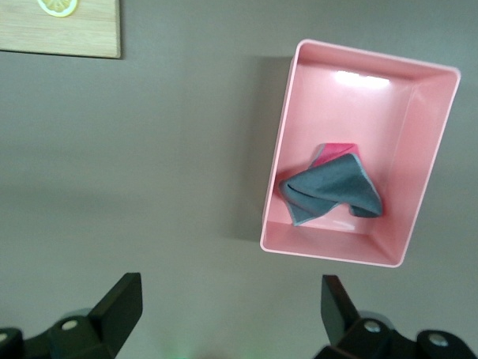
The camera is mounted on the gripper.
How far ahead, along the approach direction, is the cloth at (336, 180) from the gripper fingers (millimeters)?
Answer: 379 millimeters more.
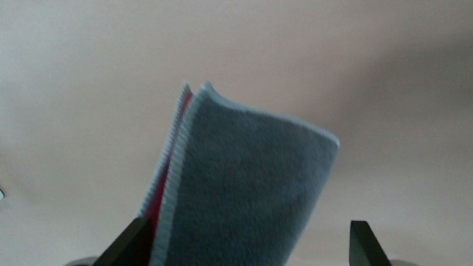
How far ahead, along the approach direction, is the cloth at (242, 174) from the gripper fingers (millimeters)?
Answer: 25 millimeters more.
